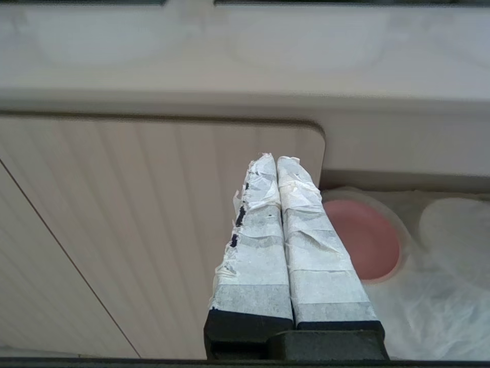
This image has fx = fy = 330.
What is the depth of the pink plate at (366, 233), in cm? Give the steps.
Physical span ≈ 18.8 cm
Edges: (349, 200), (389, 276)
Span in the image = √((389 - 349)² + (276 - 200)²) = 86 px
Distance = focal length × physical span / span in the image = 330 × 18.8 / 86 = 72.1 cm
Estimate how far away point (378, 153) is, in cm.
37.9
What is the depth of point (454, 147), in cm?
36.2
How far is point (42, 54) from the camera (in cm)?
40.1
